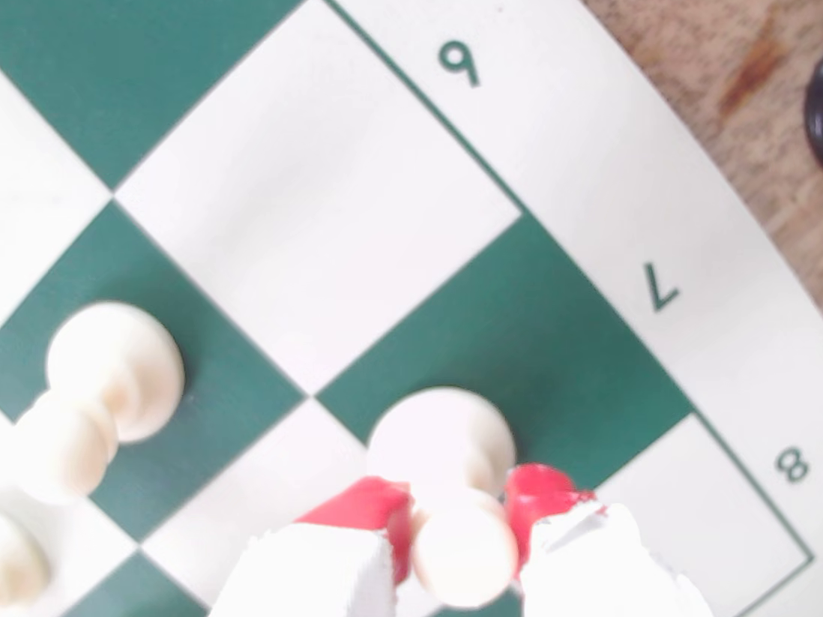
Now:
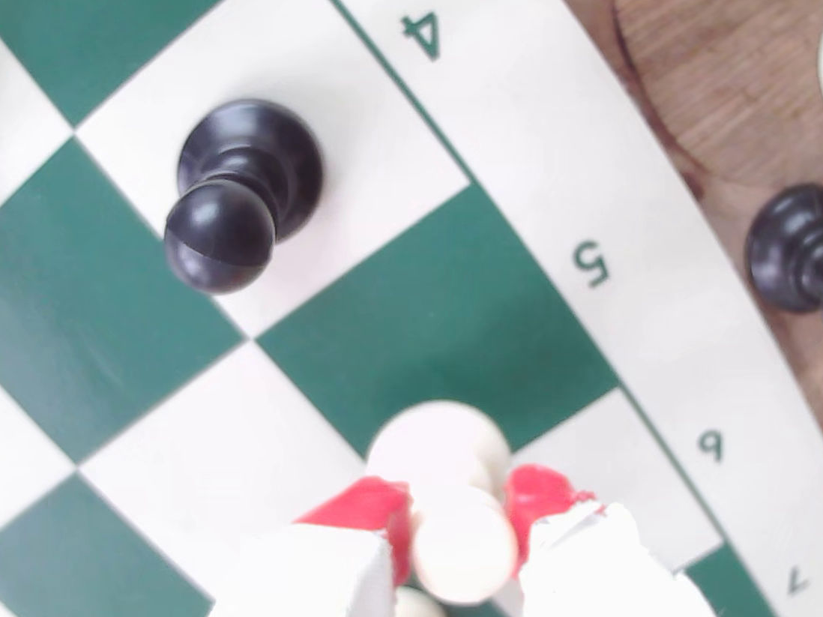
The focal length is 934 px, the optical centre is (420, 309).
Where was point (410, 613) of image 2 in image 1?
[120, 328]
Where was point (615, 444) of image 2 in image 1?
[327, 66]
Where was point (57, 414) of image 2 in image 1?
out of view
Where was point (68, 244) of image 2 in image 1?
out of view
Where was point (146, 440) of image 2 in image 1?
out of view
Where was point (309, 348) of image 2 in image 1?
out of view
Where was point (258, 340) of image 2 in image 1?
out of view
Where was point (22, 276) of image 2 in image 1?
out of view
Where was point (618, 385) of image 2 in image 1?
out of view
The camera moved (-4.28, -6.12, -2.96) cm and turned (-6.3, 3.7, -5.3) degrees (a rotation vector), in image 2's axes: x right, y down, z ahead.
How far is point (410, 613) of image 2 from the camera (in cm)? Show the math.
Match in image 1: (120, 328)
Lens distortion: too large to triangulate
Depth by eye ≈ 13.8 cm
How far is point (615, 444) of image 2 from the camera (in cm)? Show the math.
Match in image 1: (327, 66)
Lens distortion: too large to triangulate
Depth by eye ≈ 13.2 cm
